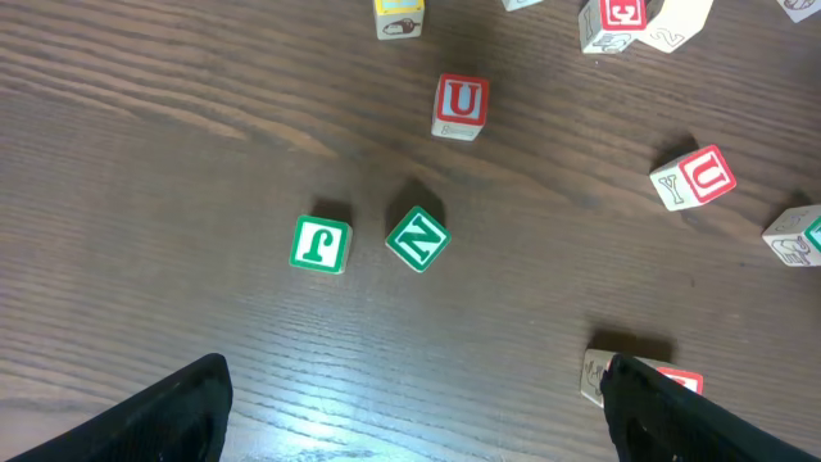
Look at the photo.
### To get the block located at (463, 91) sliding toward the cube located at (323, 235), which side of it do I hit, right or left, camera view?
right

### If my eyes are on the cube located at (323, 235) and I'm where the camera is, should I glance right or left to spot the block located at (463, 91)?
right

